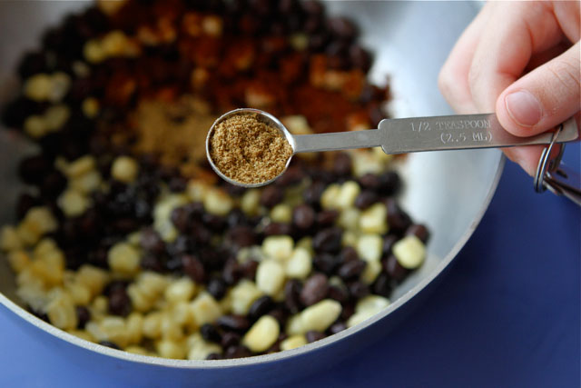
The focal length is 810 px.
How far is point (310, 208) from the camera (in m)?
0.28
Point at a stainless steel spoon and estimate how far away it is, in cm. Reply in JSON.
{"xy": [405, 135], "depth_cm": 20.3}
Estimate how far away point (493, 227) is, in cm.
25.8
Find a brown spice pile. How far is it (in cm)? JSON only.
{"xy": [249, 149], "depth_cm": 21.3}
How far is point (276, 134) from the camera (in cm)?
21.5
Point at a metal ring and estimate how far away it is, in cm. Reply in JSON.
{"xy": [547, 163], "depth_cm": 22.2}
